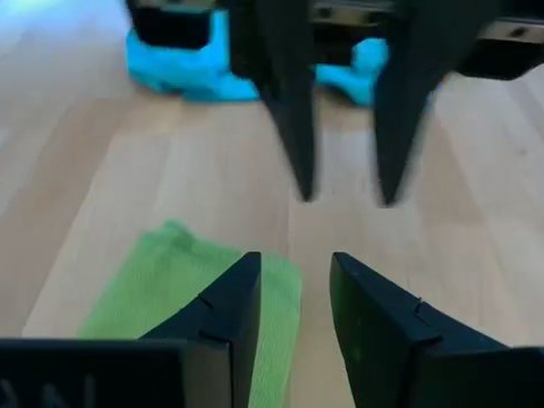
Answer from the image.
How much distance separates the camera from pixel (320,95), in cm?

35.4 cm

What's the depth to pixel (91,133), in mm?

291 mm

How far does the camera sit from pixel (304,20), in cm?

12.5 cm

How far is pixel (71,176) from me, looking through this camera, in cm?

25.9 cm

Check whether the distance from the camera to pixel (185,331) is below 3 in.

yes

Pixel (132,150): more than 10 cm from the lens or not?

yes

